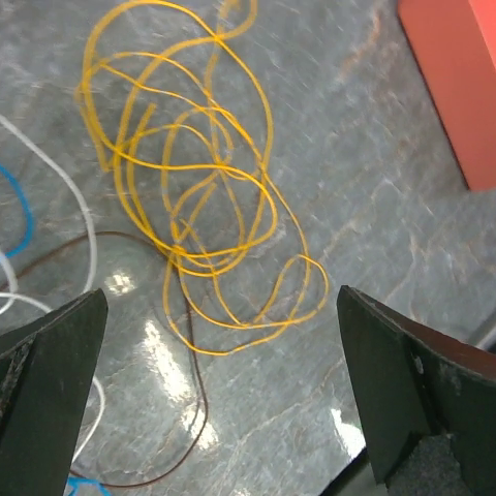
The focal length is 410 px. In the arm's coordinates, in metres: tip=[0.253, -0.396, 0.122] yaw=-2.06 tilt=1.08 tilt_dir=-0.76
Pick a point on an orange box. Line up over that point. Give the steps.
Orange box: pixel (483, 51)
Where the gripper would land: (145, 302)
Offset right in the picture ≈ 0.257 m
Offset up in the picture ≈ 0.203 m
Picture right, in the arm's axes = (cos(yaw), sin(yaw)) = (cos(-2.06), sin(-2.06)) = (-0.470, -0.883)
Picture up, in the arm's axes = (-sin(yaw), cos(yaw)) = (0.883, -0.470)
Move = offset right · picture right + offset up · picture up = 0.257 · (-0.470, -0.883) + 0.203 · (0.883, -0.470) = (0.058, -0.322) m
New position = tip + move = (0.253, -0.396) + (0.058, -0.322) = (0.311, -0.718) m
Length of the move = √(0.058² + (-0.322)²) = 0.327 m
Lined up before the move (within 0.02 m)? 0.327 ≥ 0.02, so no
